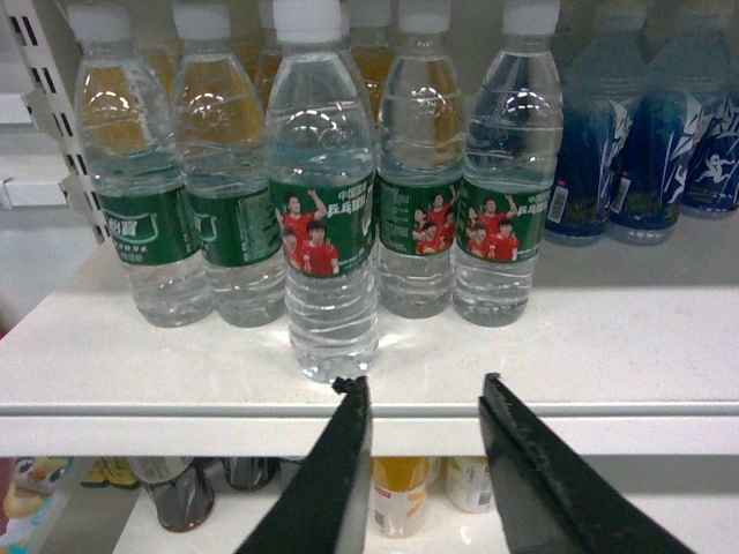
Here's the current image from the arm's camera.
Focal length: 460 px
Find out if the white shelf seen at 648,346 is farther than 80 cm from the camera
No

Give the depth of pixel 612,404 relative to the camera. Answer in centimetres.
30.6 cm

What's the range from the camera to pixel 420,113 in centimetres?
29.4 cm

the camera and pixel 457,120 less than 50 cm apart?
Yes

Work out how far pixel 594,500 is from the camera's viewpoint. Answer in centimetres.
6.3 cm

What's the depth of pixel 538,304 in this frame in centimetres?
39.9 cm

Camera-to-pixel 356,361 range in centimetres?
31.6 cm

